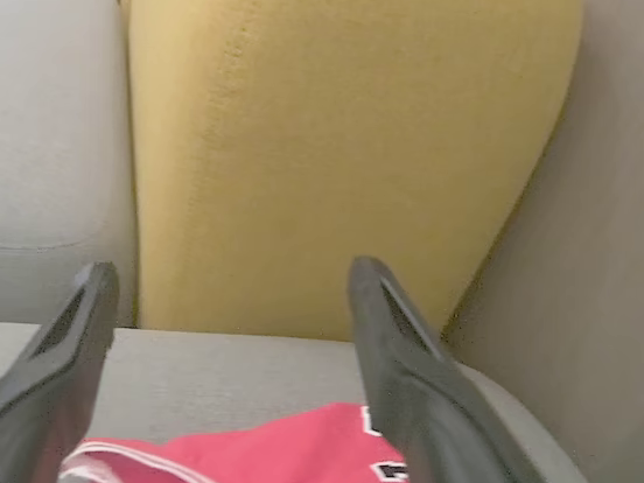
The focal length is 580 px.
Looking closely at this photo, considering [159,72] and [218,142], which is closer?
[218,142]

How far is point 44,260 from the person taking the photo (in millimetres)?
495

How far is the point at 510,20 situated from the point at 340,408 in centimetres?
29.4

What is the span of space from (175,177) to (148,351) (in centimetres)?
15.3

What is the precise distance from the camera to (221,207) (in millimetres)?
452

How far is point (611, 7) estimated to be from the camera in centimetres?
49.3

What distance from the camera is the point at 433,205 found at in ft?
1.62

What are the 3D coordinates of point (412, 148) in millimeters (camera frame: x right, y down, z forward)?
(67, -71, 452)

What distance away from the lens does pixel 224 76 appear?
0.41m

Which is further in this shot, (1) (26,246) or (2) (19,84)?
(2) (19,84)

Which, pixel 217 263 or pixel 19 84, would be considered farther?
pixel 19 84

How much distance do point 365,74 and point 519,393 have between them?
0.32 metres

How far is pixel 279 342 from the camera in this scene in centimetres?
44.9

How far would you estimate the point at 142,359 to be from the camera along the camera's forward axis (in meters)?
0.37

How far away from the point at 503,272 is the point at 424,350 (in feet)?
1.66

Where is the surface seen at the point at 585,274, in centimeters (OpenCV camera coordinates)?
(20.7, 2.6, 49.9)

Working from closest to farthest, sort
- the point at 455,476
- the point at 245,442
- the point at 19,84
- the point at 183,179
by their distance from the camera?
the point at 455,476
the point at 245,442
the point at 183,179
the point at 19,84

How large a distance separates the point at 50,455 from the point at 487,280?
561 mm

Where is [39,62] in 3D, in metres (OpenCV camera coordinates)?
(-0.400, -0.256, 0.761)

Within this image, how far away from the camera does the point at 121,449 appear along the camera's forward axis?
0.818ft

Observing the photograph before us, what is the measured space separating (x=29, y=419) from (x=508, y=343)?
542mm

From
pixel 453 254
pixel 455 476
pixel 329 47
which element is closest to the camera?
pixel 455 476

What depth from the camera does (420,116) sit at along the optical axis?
43.8 centimetres
